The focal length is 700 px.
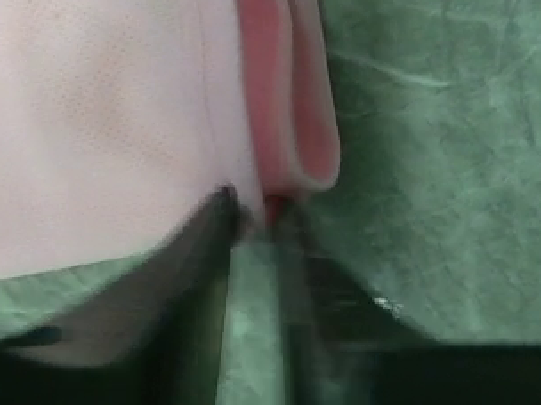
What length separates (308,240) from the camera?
11.5 centimetres

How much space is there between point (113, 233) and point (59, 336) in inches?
4.00

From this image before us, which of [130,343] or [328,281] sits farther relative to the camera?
[328,281]

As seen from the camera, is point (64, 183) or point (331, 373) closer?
point (331, 373)

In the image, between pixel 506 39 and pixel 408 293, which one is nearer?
pixel 506 39

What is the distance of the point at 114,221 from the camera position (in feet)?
0.576

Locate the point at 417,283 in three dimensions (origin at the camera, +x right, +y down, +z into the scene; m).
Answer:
(0.034, 0.018, 0.162)

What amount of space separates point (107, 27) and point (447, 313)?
0.103 meters

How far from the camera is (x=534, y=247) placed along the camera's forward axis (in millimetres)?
154

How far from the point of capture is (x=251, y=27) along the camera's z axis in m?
0.149

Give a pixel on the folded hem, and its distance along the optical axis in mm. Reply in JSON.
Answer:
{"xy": [280, 80], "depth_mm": 150}

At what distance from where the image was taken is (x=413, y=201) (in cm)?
15.7

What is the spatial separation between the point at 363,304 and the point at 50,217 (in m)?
0.113

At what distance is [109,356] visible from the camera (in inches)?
2.73

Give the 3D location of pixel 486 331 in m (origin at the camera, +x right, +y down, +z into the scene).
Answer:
(0.049, 0.029, 0.162)

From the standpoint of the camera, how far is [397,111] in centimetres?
15.2

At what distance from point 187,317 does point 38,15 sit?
0.343ft

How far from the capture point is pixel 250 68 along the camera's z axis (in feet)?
0.497
